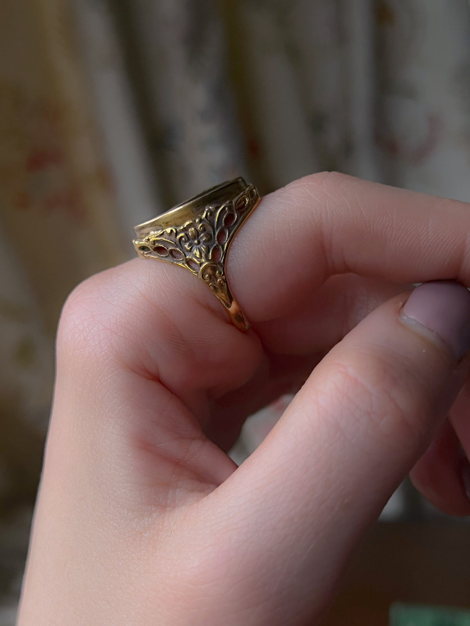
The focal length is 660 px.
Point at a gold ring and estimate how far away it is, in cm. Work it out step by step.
Location: (202, 237)
Endpoints: (195, 275), (217, 185)
Apparent size = √((217 - 195)² + (275 - 185)²) = 93 px
True size ≈ 1.6 cm
Depth = focal length · true size / apparent size = 660 · 1.6 / 93 = 11.4 cm
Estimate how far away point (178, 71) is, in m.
0.145
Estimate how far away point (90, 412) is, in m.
0.105
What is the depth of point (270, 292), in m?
0.120
